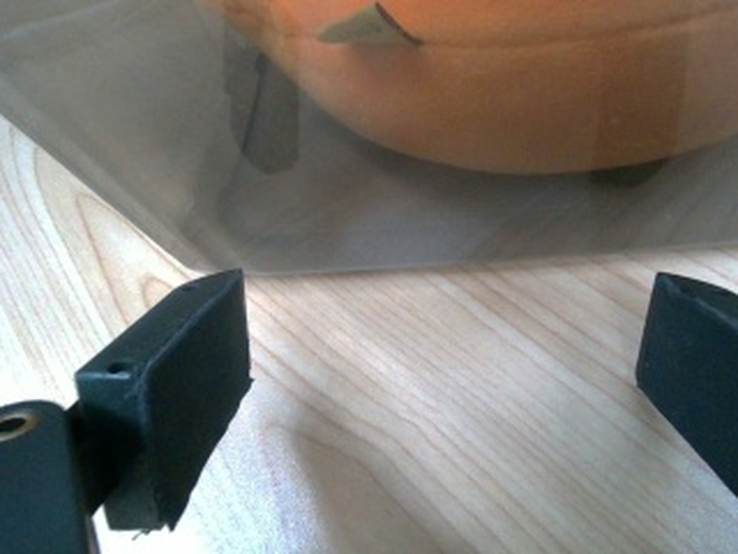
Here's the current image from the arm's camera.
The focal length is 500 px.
Which is farther from the spot the photo was taken from, the table at (425, 460) or the point at (42, 255)?
point at (42, 255)
Which would the camera see as farther away: the point at (526, 245) or the point at (51, 84)?
point at (526, 245)
the depth at the point at (63, 361) (meters)? Digits only.
0.134
Measure how far the point at (35, 199) and the table at (425, 460) are from each other. Answer in meters. Digits only.
0.155
Which is nearest the camera out of the point at (264, 458) and the point at (35, 199)?
point at (264, 458)
The point at (169, 495) — depth (meters)? Digits only.
0.068
Now find how far the point at (42, 255) is from the point at (526, 245). Answer in meters. Digits only.
0.142
